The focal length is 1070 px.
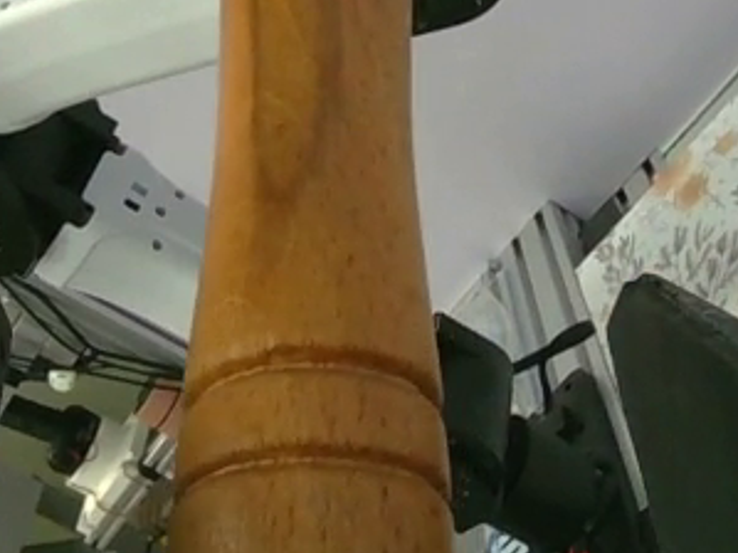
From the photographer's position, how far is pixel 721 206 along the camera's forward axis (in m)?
0.668

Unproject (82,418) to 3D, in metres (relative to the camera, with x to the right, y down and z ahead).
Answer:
(-0.416, 0.203, 1.556)

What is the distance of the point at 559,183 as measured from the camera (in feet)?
2.866

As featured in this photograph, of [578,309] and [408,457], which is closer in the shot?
[408,457]

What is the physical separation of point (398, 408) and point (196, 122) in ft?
2.477

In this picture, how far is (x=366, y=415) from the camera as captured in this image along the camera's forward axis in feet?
0.335

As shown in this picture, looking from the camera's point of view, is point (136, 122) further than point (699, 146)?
Yes

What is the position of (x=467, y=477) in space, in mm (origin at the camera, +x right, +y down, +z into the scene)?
(50, 102, 567)

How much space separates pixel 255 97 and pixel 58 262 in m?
0.396

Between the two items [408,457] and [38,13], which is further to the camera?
[38,13]

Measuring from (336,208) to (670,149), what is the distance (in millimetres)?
716

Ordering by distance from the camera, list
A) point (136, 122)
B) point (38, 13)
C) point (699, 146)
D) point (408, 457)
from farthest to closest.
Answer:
point (136, 122) → point (699, 146) → point (38, 13) → point (408, 457)

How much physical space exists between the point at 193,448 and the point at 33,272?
0.419 metres

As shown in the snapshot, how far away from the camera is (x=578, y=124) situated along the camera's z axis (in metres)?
0.844

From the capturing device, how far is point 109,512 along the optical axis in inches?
60.54

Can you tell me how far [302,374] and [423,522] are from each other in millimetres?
17

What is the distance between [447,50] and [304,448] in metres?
0.738

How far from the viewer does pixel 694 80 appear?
82.3 cm

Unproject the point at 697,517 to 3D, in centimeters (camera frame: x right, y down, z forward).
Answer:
(3.5, 2.6, 12.1)

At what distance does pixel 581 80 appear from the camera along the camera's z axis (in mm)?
824

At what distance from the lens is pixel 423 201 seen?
2.891ft

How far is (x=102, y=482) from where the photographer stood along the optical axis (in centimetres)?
153.0

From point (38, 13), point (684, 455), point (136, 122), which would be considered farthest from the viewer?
point (136, 122)
